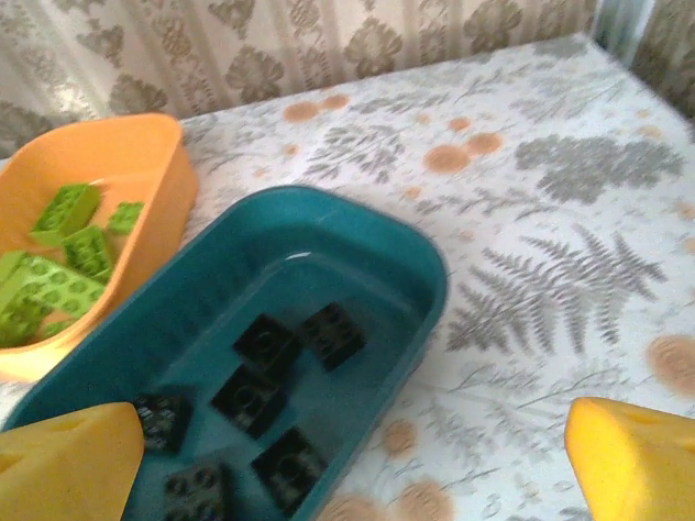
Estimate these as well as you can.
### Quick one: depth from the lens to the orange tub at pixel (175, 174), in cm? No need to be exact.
Roughly 36 cm from the viewpoint.

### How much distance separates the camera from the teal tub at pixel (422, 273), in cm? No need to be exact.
Its depth is about 27 cm.

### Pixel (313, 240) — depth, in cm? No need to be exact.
About 32 cm.

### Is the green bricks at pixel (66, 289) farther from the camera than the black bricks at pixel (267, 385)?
yes

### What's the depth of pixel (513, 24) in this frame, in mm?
That's 499 mm.

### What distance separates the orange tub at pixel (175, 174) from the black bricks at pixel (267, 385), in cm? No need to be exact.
They're about 20 cm apart.

